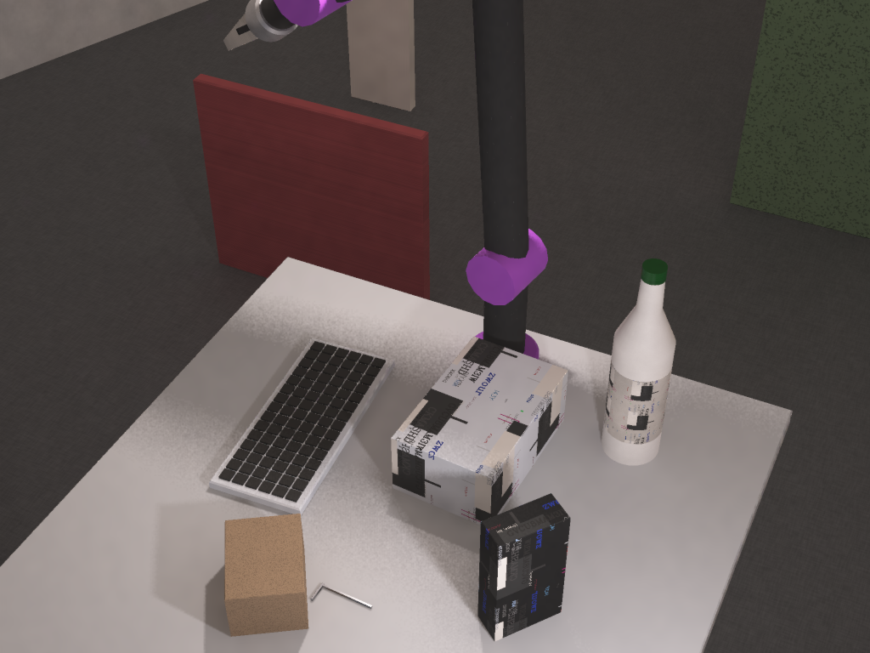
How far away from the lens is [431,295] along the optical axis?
3.32 metres

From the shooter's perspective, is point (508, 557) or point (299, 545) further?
point (299, 545)

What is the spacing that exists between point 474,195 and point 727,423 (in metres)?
2.04

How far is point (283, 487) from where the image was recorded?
5.263 feet

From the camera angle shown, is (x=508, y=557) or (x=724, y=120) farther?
(x=724, y=120)

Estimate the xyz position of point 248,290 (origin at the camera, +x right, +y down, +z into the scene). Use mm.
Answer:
(-493, -95, 3343)

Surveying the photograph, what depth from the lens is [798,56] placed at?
327.3 cm

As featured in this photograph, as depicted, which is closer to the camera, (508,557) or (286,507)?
(508,557)

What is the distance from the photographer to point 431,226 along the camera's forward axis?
11.664 feet

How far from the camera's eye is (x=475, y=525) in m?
1.58

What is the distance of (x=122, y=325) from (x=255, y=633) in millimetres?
1913

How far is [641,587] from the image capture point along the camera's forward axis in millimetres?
1505

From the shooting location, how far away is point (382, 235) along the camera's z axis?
3093mm

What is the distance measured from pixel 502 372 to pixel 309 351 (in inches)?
12.04

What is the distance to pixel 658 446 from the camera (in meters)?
1.67

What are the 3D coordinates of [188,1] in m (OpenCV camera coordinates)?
(-0.889, -1.170, 4.552)

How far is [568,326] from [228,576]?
1908 mm
